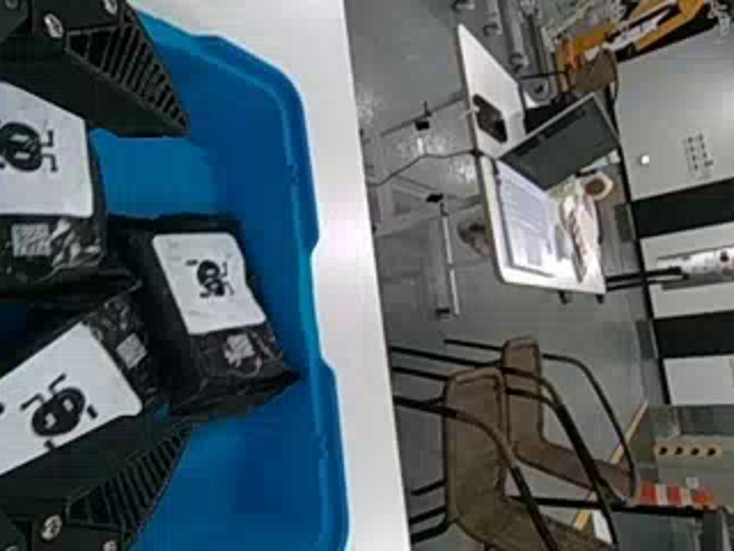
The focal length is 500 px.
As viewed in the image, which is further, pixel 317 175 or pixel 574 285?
pixel 574 285

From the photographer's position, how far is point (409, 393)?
2.04 m

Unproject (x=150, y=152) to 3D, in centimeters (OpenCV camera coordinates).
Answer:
(-14.3, -8.1, 32.8)

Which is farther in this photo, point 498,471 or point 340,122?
point 498,471

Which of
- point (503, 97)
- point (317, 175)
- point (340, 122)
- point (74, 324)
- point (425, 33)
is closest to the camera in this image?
point (74, 324)

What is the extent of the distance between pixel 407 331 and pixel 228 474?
1733mm

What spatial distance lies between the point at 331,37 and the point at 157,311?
397mm

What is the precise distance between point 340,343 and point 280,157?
0.19 m

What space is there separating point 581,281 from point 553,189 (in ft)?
1.13

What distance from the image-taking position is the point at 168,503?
11.66 inches

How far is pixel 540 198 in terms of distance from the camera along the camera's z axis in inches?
52.59

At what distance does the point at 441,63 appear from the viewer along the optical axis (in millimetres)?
2851

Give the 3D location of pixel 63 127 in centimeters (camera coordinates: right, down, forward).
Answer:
(-14.9, -7.3, 24.3)

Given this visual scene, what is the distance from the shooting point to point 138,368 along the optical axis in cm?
26.5

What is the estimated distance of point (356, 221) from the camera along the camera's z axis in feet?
1.71

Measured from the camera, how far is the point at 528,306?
341.1 centimetres

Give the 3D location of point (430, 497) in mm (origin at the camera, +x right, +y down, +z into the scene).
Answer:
(257, 908, 2033)

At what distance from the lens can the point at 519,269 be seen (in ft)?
3.63

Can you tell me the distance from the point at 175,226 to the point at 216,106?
9.8 centimetres

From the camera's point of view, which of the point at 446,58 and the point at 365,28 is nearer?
the point at 365,28

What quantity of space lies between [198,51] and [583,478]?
1.71 meters

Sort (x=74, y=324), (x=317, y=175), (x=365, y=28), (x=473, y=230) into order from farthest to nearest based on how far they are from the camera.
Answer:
(x=365, y=28)
(x=473, y=230)
(x=317, y=175)
(x=74, y=324)

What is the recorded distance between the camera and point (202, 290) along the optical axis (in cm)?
28.8
